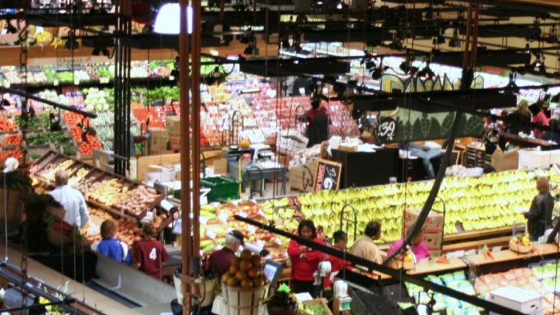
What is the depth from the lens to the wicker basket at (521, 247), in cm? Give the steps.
Edge pixels: (508, 245), (533, 249)
Actual size parallel to the image plane ≈ 28.5 cm
Size in pixels = √((533 − 508)² + (249 − 245)²) = 25 px
Focal length ≈ 1190 px
Distance from the camera = focal length × actual size ÷ size in pixels = 1190 × 28.5 ÷ 25 = 1356.6 cm
